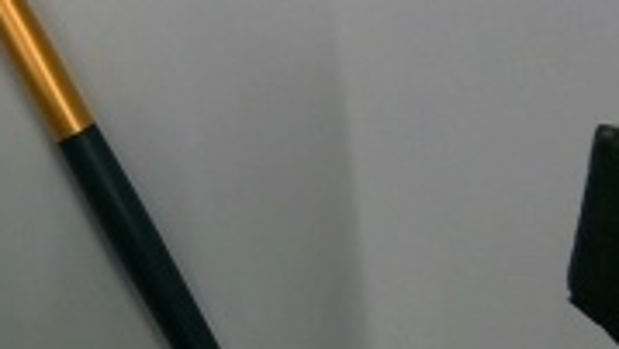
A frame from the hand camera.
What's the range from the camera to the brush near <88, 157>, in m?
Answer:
0.122
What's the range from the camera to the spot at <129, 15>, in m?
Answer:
0.129
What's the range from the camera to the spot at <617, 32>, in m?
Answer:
0.171
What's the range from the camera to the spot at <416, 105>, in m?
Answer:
0.152
